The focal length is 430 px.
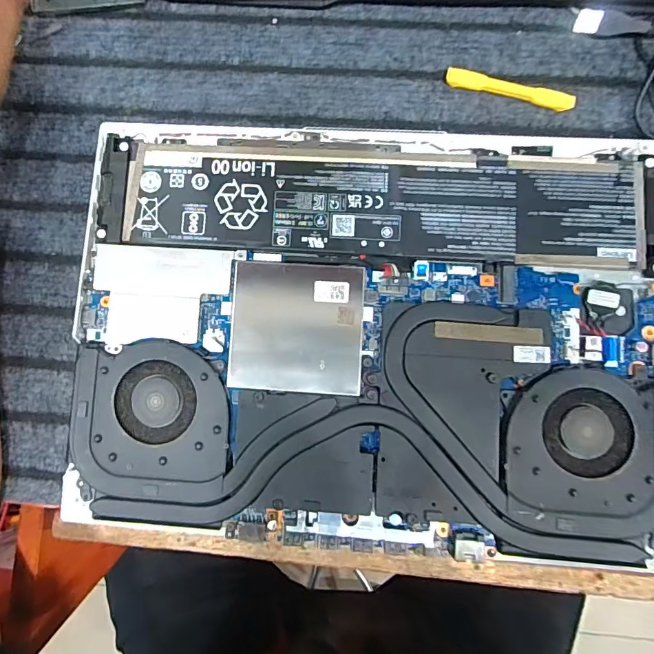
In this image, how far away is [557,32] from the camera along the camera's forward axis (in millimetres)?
297

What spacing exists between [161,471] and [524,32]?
363mm

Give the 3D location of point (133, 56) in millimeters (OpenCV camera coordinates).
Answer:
(-135, -188, 278)

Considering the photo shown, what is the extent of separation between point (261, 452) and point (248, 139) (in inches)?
7.69

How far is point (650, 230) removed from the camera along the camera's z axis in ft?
0.897

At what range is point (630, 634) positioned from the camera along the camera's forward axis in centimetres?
110.3

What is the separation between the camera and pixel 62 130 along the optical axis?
273mm

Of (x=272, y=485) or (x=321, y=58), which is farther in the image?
(x=321, y=58)

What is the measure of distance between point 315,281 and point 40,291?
0.185 meters

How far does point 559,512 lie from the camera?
0.861 feet

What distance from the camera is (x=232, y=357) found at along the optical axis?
0.252m

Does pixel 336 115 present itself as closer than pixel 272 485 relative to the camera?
No

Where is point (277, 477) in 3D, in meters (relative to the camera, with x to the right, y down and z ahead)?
(-0.030, 0.086, 0.250)

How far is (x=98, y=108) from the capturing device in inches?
10.82

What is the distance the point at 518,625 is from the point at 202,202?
580 millimetres

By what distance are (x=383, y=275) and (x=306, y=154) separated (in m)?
0.090

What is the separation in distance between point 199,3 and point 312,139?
0.133 meters

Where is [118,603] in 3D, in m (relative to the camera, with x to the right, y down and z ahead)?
(-0.251, 0.328, 0.499)

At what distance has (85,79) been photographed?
0.275 metres

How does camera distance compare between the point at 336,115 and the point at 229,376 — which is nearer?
the point at 229,376

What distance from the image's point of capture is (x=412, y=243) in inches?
10.44
